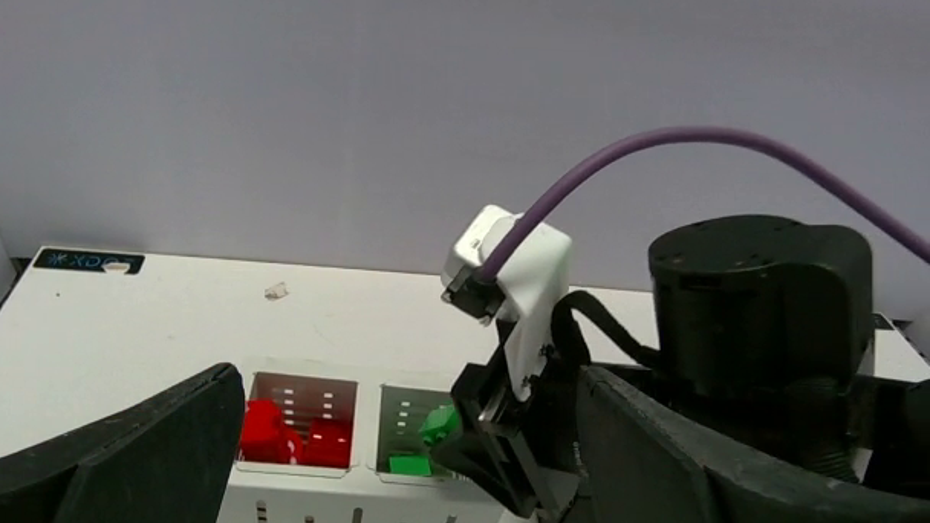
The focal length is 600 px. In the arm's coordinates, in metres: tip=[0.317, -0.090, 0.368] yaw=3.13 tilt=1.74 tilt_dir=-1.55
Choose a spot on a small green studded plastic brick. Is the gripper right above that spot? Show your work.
Small green studded plastic brick: at (442, 421)
Where the gripper would land: below the picture
Error right in the picture ≈ 0.044 m
Error up in the picture ≈ 0.138 m
Picture right, in the arm's axes = (cos(yaw), sin(yaw)) = (cos(3.13), sin(3.13)) = (-1.000, 0.012)
Picture up, in the arm's axes = (-sin(yaw), cos(yaw)) = (-0.012, -1.000)
Move = error right * picture right + error up * picture up = 0.044 * (-1.000, 0.012) + 0.138 * (-0.012, -1.000) = (-0.046, -0.137) m
Target = tip + move = (0.317, -0.090) + (-0.046, -0.137) = (0.271, -0.227) m
Length of the move = sqrt((-0.046)^2 + (-0.137)^2) = 0.145 m
Lined up (within 0.02 m)? 0.145 >= 0.02, so no
